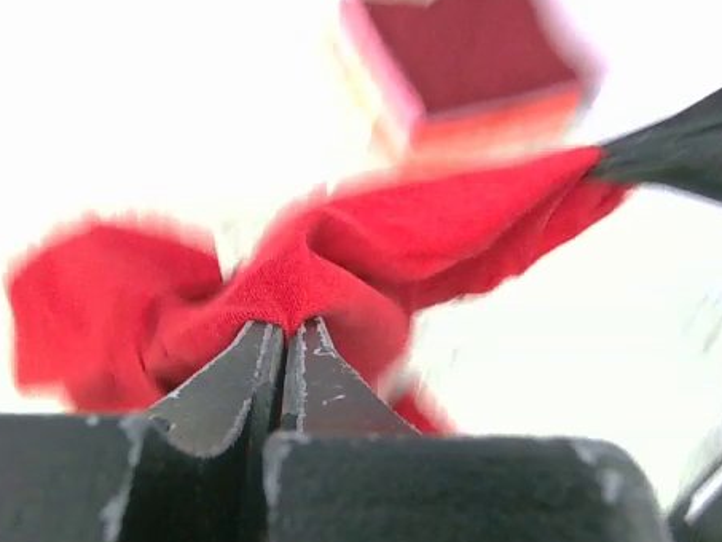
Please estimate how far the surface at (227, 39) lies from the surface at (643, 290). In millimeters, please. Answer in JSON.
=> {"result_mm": 567}
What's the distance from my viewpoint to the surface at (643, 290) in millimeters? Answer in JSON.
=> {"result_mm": 750}
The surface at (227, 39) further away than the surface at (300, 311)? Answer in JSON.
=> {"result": true}
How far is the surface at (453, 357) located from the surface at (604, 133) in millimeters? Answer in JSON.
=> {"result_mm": 401}
